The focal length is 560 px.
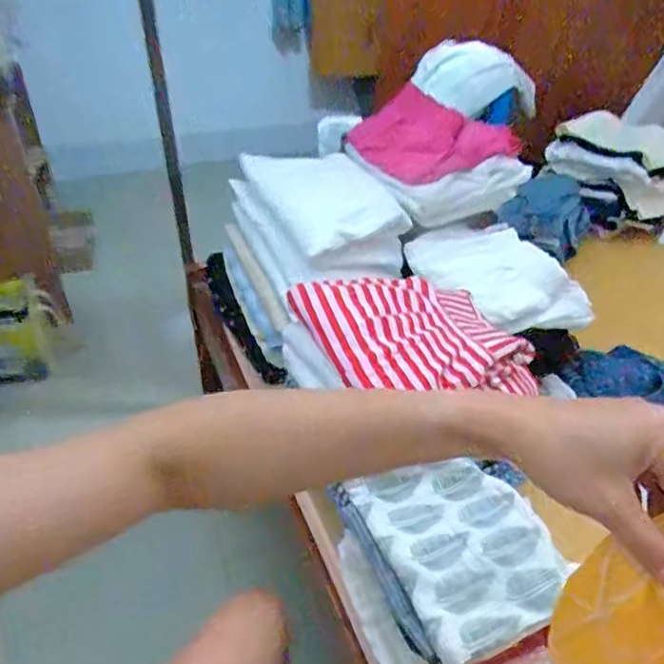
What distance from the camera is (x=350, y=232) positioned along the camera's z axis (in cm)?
76.2

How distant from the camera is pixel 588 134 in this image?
4.008ft

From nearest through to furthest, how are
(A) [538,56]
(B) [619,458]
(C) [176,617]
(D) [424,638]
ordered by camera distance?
(B) [619,458] → (D) [424,638] → (C) [176,617] → (A) [538,56]

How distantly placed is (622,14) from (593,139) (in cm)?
51.0

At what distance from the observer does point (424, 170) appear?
890 millimetres

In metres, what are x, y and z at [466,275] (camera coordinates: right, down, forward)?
(0.192, -0.081, 0.800)

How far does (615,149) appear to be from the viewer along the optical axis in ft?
4.05

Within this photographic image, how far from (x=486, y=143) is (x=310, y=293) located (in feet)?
1.45

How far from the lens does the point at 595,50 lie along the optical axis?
5.017 ft

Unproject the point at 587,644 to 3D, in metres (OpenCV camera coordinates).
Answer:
(0.153, 0.187, 0.337)

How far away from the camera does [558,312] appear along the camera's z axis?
2.508 ft

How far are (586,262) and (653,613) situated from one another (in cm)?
92.6

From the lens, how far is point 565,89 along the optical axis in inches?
62.82

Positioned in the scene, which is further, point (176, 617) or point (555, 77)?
point (555, 77)

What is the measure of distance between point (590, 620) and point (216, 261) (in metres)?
0.84

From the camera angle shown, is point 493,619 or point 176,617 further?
point 176,617

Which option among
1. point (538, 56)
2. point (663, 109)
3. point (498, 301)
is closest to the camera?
point (498, 301)

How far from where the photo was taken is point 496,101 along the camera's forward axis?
1.46 meters

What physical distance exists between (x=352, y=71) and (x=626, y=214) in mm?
887

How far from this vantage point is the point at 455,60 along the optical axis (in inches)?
58.86

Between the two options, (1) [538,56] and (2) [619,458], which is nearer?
(2) [619,458]

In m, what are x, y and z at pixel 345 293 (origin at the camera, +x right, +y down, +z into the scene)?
(0.016, -0.044, 0.639)

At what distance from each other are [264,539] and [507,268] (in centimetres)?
48.5
